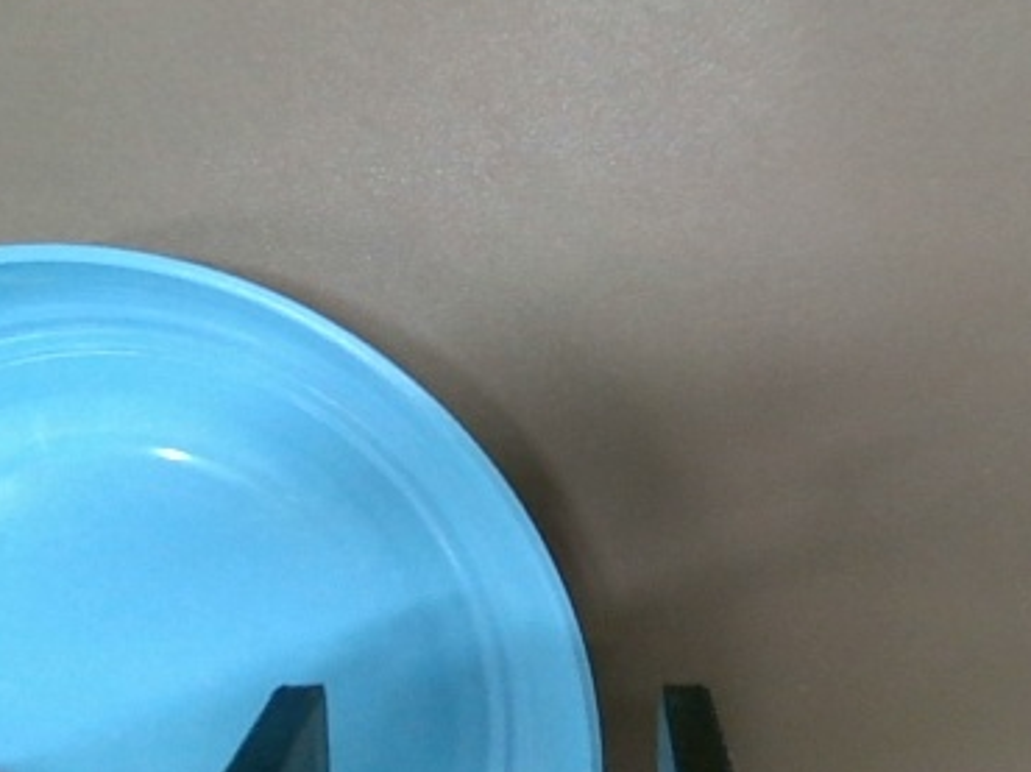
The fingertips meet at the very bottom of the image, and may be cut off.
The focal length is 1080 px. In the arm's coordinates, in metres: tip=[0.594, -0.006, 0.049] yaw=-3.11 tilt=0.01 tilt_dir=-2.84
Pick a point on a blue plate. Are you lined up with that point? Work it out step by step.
Blue plate: pixel (76, 489)
Going straight down, the gripper lands at: (502, 640)
Offset right in the image ≈ -0.083 m
Offset up in the image ≈ 0.029 m
Image right, in the arm's axes = (cos(yaw), sin(yaw)) = (cos(-3.11), sin(-3.11)) = (-1.000, -0.032)
Image up, in the arm's axes = (-sin(yaw), cos(yaw)) = (0.032, -1.000)
Move = offset right × image right + offset up × image up = -0.083 × (-1.000, -0.032) + 0.029 × (0.032, -1.000) = (0.084, -0.026) m
New position = tip + move = (0.594, -0.006) + (0.084, -0.026) = (0.678, -0.032) m
Length of the move = √(0.084² + (-0.026)²) = 0.088 m
Lined up (within 0.02 m)? 0.088 ≥ 0.02, so no
